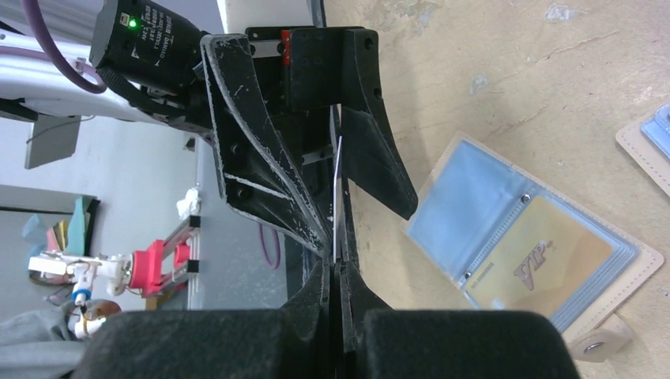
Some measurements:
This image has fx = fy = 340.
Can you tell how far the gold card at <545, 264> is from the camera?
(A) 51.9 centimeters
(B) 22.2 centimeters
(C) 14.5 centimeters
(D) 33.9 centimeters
B
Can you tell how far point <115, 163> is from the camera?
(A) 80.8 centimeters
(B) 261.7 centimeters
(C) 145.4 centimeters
B
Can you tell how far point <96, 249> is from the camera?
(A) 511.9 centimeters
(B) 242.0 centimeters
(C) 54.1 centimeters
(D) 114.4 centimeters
B
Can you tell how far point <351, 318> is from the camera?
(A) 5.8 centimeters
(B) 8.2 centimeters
B
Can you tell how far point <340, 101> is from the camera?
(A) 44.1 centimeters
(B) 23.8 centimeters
B
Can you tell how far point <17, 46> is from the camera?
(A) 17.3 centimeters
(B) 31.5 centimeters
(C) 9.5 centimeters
B
